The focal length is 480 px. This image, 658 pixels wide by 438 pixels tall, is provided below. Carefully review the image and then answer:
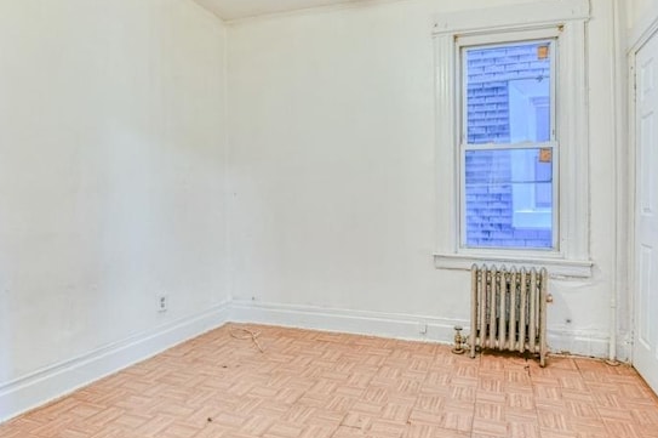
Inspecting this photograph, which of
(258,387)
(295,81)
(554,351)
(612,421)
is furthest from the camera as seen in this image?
(295,81)

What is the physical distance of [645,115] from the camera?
2.83 m

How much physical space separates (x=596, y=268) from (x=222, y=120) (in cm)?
313

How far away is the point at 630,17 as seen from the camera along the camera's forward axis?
3062 millimetres

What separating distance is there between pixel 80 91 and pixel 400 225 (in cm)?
235

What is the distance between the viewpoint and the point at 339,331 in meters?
3.89

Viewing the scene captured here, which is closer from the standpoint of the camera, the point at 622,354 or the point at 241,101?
the point at 622,354

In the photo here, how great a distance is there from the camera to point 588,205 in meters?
3.26

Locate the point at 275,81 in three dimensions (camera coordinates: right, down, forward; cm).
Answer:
(-45, -116, 406)

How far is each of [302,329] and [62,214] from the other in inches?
80.5

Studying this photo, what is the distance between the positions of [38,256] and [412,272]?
2.49m

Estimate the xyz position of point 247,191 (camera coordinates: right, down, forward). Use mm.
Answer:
(-711, -244, 4188)

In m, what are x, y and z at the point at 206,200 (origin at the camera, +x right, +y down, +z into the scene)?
(-1.02, -0.15, 3.97)

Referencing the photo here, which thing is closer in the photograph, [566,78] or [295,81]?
[566,78]

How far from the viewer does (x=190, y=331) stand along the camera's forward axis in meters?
3.75

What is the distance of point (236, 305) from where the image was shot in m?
4.23

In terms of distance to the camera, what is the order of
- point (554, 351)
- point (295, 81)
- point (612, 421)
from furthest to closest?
point (295, 81), point (554, 351), point (612, 421)

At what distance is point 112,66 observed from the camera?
3038 millimetres

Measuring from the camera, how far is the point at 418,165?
3647mm

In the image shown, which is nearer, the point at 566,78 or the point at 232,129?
the point at 566,78

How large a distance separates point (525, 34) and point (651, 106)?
41.1 inches

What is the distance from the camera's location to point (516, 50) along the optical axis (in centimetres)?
347

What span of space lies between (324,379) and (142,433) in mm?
1085
